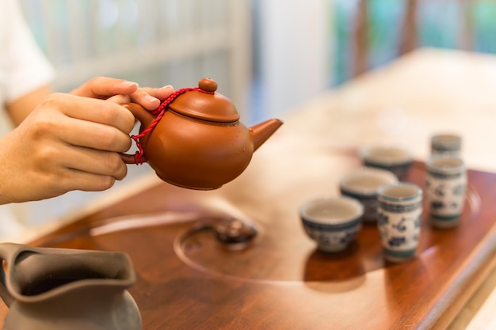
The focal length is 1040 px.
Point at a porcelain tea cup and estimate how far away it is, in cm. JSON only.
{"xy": [332, 221], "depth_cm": 101.2}
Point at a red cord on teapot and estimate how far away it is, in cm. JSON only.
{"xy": [158, 119], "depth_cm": 84.0}
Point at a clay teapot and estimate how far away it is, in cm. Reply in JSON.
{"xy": [197, 138], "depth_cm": 83.4}
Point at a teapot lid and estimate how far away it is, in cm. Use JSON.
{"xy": [205, 104], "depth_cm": 84.3}
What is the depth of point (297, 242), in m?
1.07
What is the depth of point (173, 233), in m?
1.09
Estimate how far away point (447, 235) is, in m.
1.07
